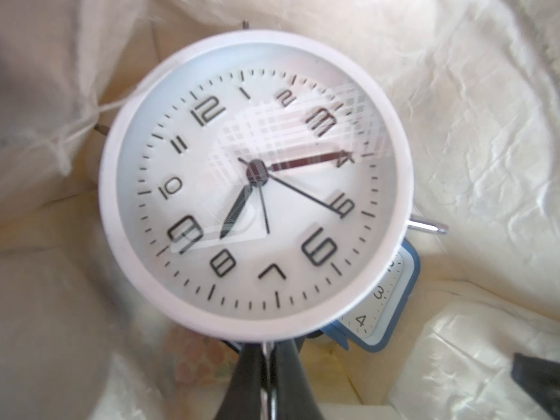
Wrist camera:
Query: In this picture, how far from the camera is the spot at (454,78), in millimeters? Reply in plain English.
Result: Estimated at 124mm.
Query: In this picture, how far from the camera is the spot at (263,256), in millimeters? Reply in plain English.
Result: Estimated at 83mm.
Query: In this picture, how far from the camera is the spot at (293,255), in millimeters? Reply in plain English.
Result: Estimated at 84mm.
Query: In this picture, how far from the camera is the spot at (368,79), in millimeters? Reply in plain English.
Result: Estimated at 91mm.
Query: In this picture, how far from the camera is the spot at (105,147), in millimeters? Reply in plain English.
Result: Estimated at 77mm.
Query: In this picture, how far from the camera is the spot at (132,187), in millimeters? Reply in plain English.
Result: Estimated at 83mm.
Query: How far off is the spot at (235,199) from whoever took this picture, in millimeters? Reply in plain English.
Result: 89mm, roughly.
